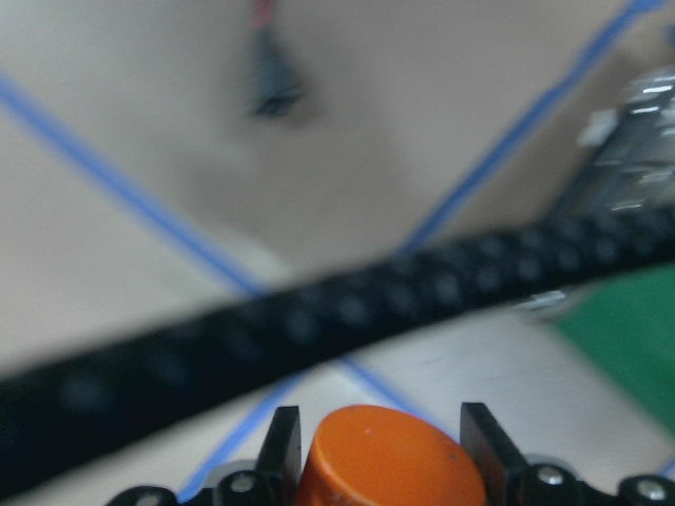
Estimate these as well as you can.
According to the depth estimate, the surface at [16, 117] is 23.2 cm from the camera.
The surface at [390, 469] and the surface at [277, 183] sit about 16.3 cm from each other.
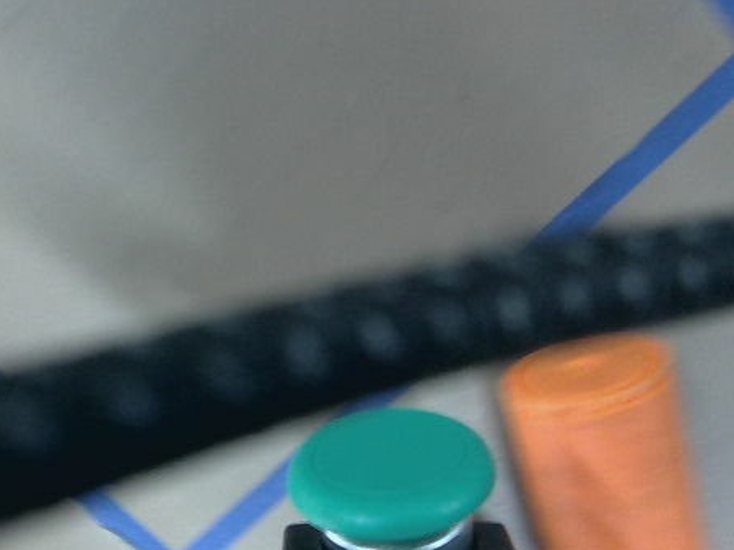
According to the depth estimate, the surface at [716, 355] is 25.6 cm from the camera.
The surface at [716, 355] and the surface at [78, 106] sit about 22.0 cm from each other.
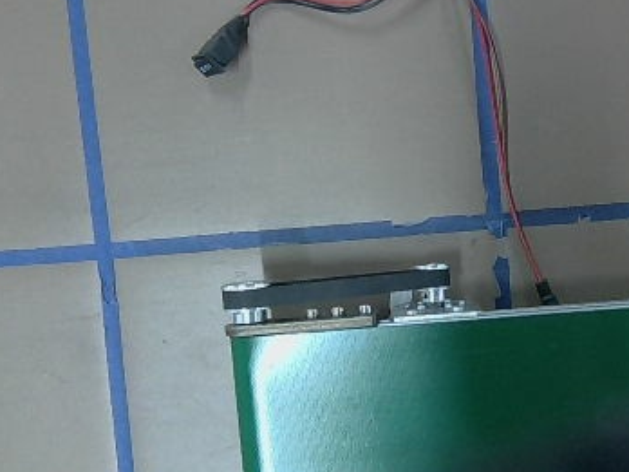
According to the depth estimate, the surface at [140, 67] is 51.7 cm from the camera.
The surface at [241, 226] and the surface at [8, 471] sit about 21.2 cm from each other.
